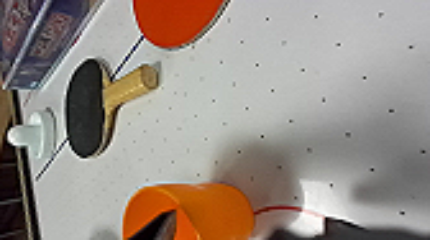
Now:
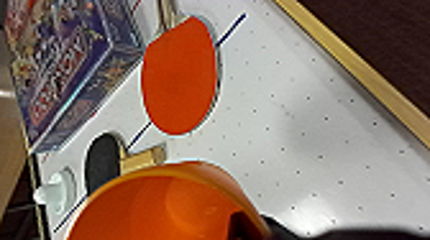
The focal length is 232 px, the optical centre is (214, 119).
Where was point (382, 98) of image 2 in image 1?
out of view
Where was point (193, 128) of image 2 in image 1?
[197, 36]
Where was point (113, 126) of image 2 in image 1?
[98, 51]
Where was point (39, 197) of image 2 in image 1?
[14, 138]
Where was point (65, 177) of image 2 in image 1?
[45, 118]
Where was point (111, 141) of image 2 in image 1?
[95, 68]
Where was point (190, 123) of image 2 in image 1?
[194, 29]
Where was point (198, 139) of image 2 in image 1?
[204, 49]
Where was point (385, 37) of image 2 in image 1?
out of view
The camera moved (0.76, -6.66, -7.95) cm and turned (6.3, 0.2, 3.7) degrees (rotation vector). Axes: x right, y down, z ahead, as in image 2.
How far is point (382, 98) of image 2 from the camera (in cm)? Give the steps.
In image 1: out of view, so can't triangulate
Depth by eye: about 17.4 cm
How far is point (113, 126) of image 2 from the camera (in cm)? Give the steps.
In image 1: (98, 51)
Lens distortion: small
Without the rotation = (98, 51) rotated by (-6.3, -0.2, -3.7) degrees = (97, 85)
Disparity in y = 85 - 126 = -41 px
Pixels from centre = 85 - 119 = -34 px
Depth = (focal length * move down - pixels from centre * move ahead) / disparity = (232 * (-6.66) - (-34) * (-7.95)) / (-41) = (-1545.12 - 270.3) / (-41) = -1815.42 / (-41) = 44.3 cm
